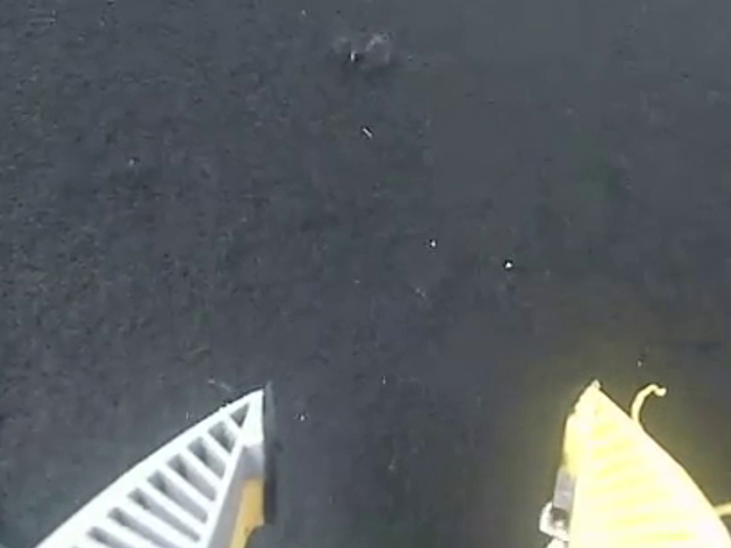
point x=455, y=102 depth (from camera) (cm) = 27.4
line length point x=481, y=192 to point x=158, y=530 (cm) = 18.0
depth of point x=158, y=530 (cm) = 9.4
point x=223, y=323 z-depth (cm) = 22.3
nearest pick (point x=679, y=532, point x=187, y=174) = point x=679, y=532
